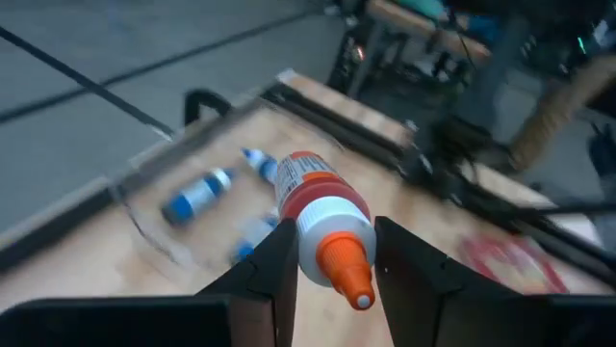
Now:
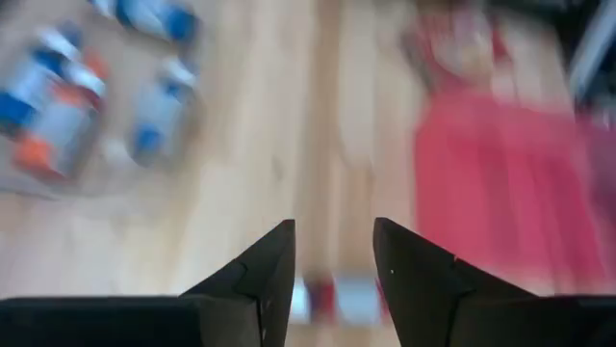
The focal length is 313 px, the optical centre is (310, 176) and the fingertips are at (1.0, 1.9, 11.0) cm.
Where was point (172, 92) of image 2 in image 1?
[270, 224]
